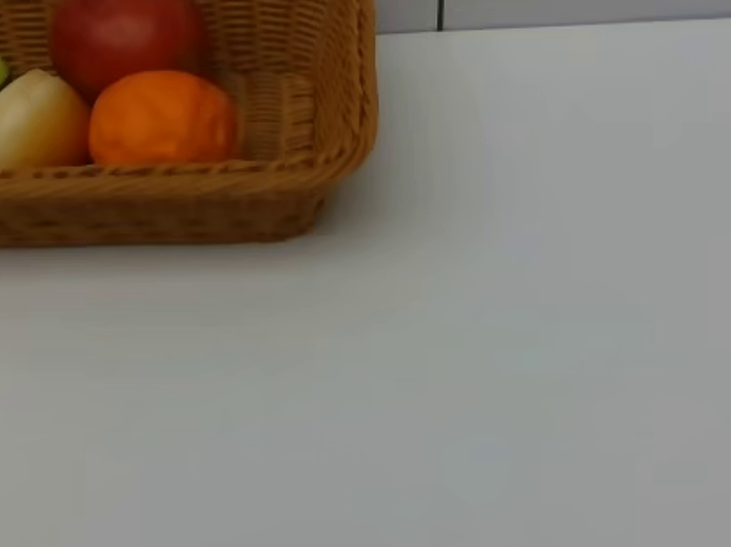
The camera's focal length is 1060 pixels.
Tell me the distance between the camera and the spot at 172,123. 50.1 centimetres
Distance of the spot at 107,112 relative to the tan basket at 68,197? 6.2 centimetres
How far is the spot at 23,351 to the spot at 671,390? 28.9 centimetres
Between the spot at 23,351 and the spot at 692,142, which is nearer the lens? the spot at 23,351
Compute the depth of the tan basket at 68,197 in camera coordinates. 46.6 centimetres
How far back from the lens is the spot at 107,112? 51.0 centimetres
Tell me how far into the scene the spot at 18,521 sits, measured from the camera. 41.8 centimetres
